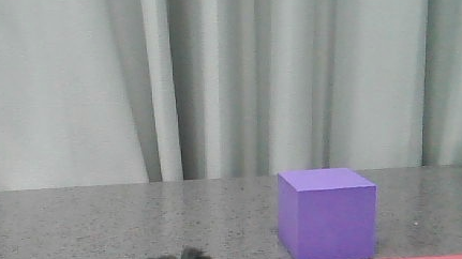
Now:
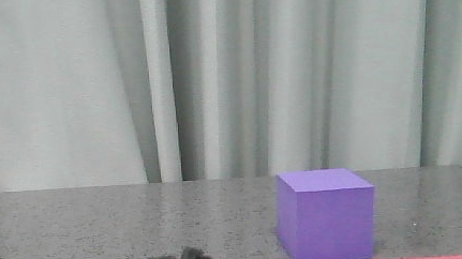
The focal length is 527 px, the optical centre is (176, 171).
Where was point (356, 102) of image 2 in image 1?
[357, 101]
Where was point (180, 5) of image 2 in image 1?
[181, 4]
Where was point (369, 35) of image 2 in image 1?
[370, 34]
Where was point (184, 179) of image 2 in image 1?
[185, 178]
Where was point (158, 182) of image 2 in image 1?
[158, 181]
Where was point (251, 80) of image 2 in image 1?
[252, 79]
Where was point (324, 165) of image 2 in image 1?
[325, 164]
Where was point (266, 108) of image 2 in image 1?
[267, 107]
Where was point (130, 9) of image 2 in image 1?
[131, 7]
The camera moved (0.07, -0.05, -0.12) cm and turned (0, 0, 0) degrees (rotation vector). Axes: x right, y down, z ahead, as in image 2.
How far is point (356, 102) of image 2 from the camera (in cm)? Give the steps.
Match in image 1: (357, 101)
Lens distortion: small
With the camera's turn undone = (357, 101) rotated by (0, 0, 0) degrees = (357, 101)
Parallax in x = 357 - 356 = 1 px, too small to triangulate
Depth: about 66.5 cm
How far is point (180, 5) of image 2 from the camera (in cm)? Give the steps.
Match in image 1: (181, 4)
Lens distortion: small
With the camera's turn undone = (181, 4) rotated by (0, 0, 0) degrees = (181, 4)
Parallax in x = 181 - 180 = 1 px, too small to triangulate
Depth: about 64.6 cm
